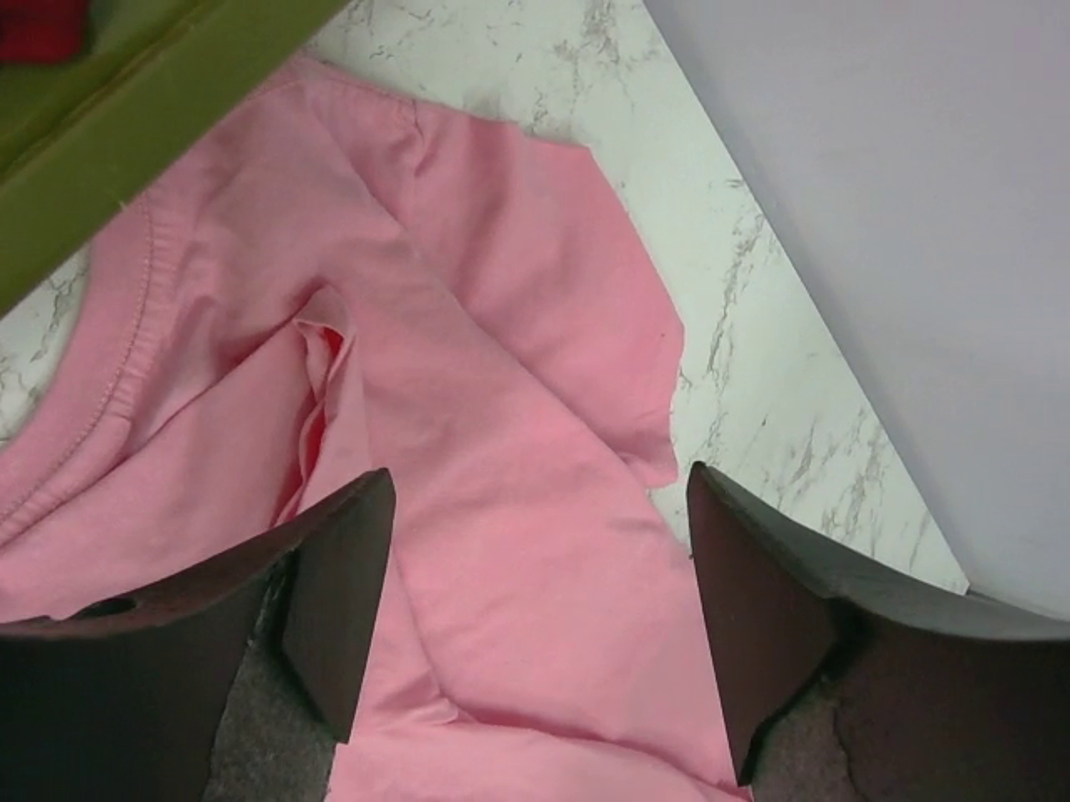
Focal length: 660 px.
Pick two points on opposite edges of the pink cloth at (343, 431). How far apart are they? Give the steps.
Actual size ≈ 29.3 cm
Edge pixels: (24, 431), (666, 431)
Size in pixels = 666 - 24 = 642 px
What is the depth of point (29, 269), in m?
0.072
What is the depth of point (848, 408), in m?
0.516
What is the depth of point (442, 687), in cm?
32.3
